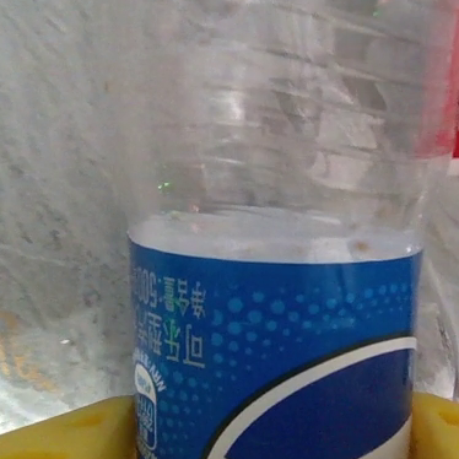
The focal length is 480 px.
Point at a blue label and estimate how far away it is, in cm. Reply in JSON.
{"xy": [275, 379], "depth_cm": 6.8}
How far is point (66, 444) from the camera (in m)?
0.071
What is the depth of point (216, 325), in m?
0.068
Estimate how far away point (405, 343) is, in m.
0.078
